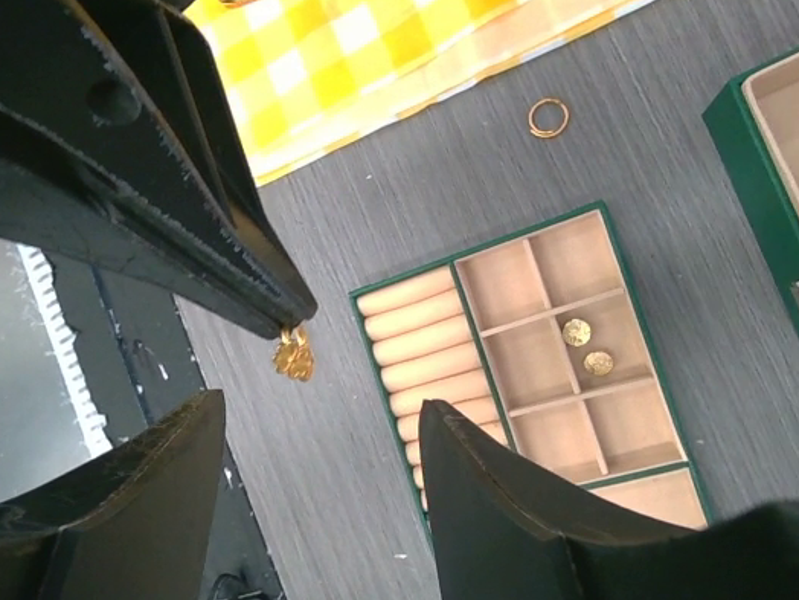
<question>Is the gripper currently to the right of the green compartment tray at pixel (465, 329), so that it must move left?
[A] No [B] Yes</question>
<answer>A</answer>
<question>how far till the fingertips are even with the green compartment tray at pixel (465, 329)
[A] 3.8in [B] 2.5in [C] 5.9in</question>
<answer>C</answer>
